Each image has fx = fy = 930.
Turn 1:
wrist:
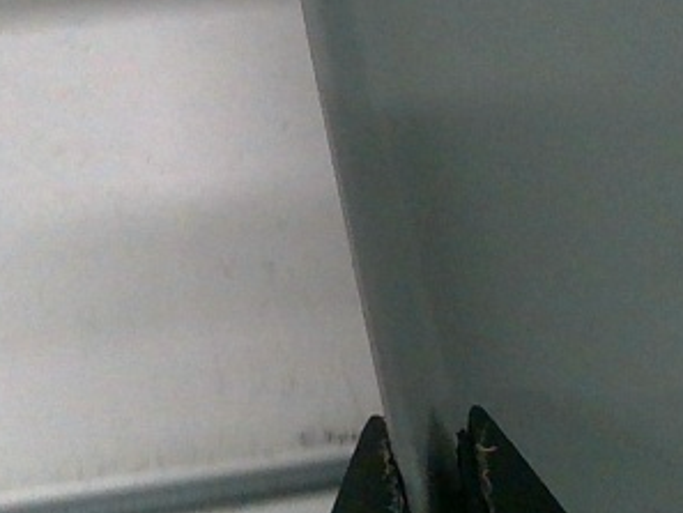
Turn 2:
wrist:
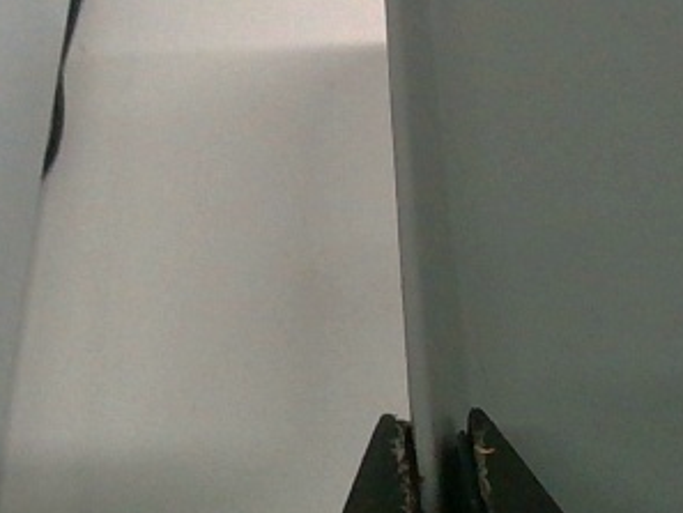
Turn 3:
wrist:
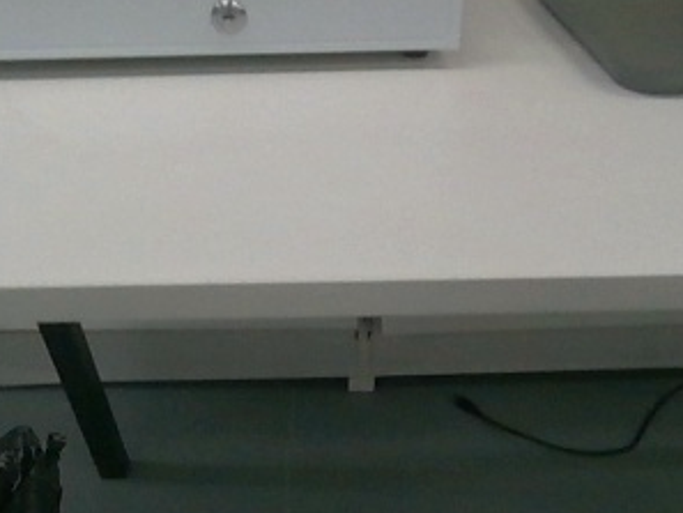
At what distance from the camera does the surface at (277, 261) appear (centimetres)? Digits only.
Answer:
42.4
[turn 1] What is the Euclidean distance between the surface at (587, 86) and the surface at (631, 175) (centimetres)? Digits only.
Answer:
1.6
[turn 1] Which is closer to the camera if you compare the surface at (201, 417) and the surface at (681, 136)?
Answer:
surface at (681, 136)
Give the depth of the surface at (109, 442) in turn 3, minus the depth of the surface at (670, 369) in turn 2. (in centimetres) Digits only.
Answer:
115.8
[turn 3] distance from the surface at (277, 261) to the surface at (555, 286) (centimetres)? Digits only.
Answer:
12.6
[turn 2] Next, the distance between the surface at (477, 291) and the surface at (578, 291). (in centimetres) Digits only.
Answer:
1.3
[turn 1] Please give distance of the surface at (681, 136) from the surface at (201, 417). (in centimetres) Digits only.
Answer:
11.4
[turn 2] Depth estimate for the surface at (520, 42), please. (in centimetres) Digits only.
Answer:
14.2
